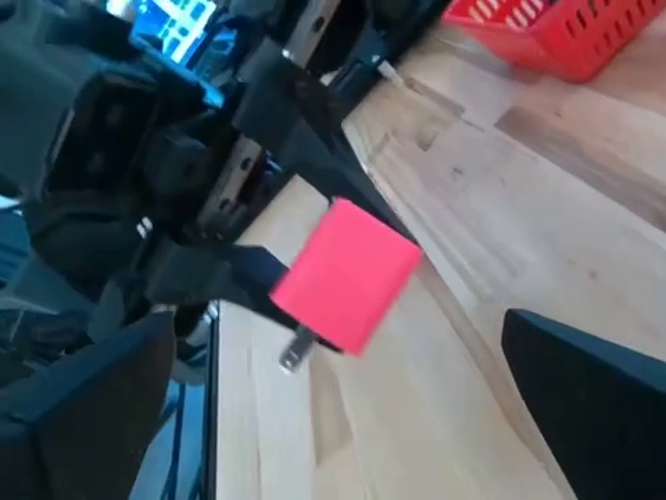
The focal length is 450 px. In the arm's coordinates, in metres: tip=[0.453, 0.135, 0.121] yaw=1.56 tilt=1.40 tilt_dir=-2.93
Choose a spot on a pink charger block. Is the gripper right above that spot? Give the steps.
Pink charger block: at (342, 285)
Spot straight below the gripper: (611, 482)
Gap right in the picture ≈ -0.007 m
Gap up in the picture ≈ 0.025 m
Picture right, in the arm's axes = (cos(yaw), sin(yaw)) = (cos(1.56), sin(1.56)) = (0.011, 1.000)
Picture up, in the arm's axes = (-sin(yaw), cos(yaw)) = (-1.000, 0.011)
Move = gap right · picture right + gap up · picture up = -0.007 · (0.011, 1.000) + 0.025 · (-1.000, 0.011) = (-0.025, -0.007) m
New position = tip + move = (0.453, 0.135) + (-0.025, -0.007) = (0.428, 0.128) m
Length of the move = √((-0.025)² + (-0.007)²) = 0.026 m
Lined up (within 0.02 m)? 0.026 ≥ 0.02, so no
